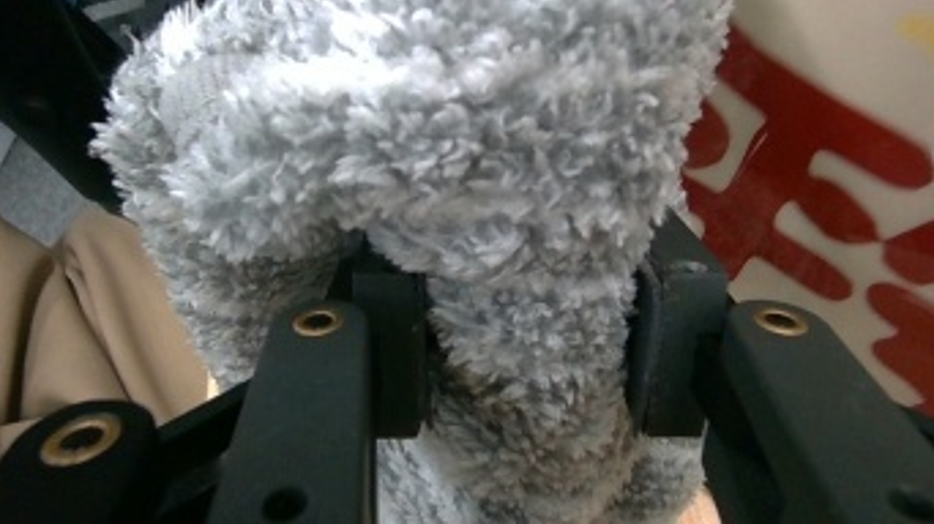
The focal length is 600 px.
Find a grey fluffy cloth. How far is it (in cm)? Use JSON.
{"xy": [441, 99], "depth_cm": 6.3}
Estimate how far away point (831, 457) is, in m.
0.051
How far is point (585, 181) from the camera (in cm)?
6.9
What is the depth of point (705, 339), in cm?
7.4
